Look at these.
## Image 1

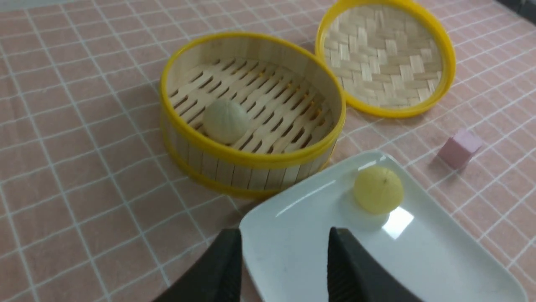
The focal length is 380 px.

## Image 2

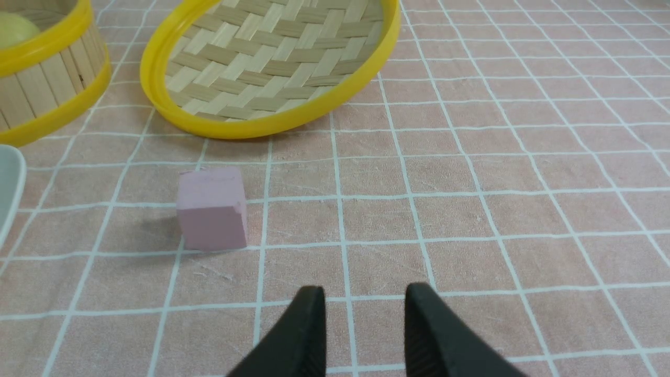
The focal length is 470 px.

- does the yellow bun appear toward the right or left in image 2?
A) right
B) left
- B
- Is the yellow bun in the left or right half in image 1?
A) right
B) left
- A
